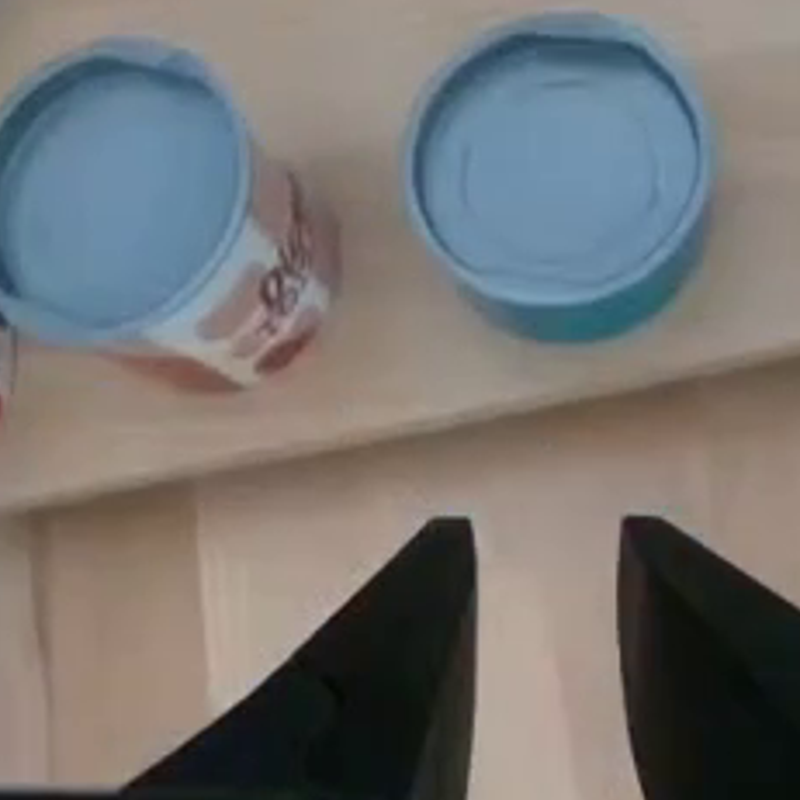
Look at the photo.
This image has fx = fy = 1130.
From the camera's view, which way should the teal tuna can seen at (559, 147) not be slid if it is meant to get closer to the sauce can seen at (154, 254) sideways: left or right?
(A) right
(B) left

(A) right

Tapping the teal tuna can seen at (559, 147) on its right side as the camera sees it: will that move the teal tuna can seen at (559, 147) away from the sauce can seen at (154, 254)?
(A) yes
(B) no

(B) no

